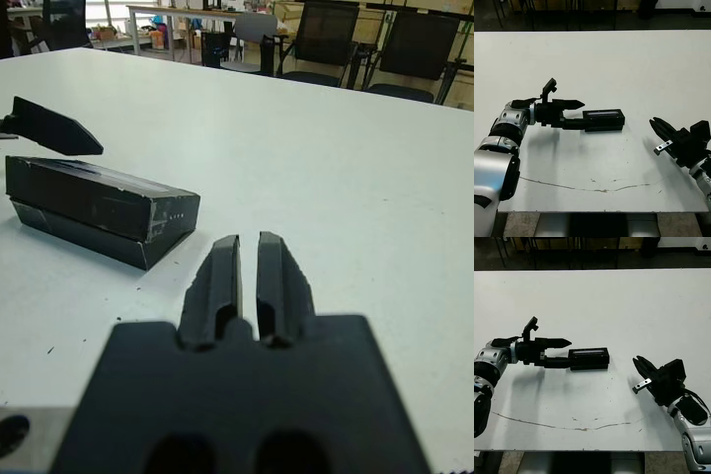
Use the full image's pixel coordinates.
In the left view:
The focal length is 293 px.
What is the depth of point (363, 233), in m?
0.214
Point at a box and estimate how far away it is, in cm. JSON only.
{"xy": [77, 233], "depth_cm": 18.0}
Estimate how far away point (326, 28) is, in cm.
189.8
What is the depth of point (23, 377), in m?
0.123
